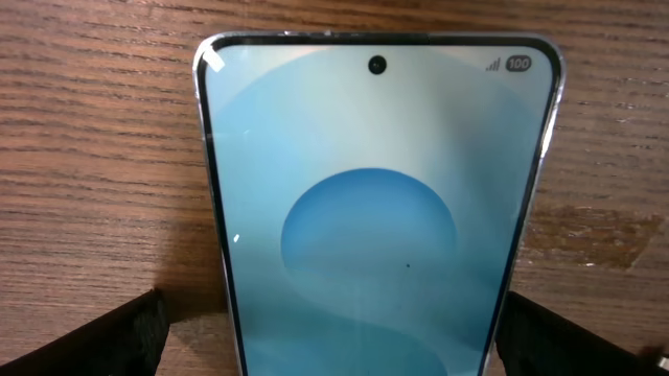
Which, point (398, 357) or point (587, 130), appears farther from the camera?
point (398, 357)

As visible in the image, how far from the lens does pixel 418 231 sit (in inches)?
3.23

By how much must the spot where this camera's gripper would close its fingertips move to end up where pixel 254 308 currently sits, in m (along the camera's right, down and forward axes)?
(-0.021, -0.001, -0.004)

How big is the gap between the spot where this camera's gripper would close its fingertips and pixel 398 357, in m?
0.025

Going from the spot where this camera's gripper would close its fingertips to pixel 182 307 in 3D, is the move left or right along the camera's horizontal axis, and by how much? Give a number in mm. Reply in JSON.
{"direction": "left", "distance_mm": 43}

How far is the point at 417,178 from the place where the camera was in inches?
3.02

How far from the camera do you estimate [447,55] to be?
68 mm

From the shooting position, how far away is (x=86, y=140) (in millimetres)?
78

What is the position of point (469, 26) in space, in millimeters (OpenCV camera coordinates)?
(27, -33, 68)

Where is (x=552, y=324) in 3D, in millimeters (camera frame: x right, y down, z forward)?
(47, 29, 73)

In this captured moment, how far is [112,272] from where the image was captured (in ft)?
0.303

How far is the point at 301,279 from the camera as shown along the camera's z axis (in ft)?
0.287

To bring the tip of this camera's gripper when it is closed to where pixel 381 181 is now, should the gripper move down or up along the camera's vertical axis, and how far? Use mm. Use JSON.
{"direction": "up", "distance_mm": 36}

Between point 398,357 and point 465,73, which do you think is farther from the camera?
point 398,357

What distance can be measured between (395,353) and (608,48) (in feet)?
0.299

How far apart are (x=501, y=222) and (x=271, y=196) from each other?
5.6 cm

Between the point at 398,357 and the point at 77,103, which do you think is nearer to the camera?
the point at 77,103

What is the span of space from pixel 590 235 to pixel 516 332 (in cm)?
3.2

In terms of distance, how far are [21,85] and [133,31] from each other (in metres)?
0.029

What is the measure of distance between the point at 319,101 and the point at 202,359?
0.290 feet

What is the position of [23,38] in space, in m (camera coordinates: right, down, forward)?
(-0.064, -0.031, 0.070)

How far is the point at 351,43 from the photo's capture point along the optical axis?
68mm

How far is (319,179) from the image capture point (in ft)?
0.253

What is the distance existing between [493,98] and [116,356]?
9.9 cm

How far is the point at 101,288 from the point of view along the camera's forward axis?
95mm
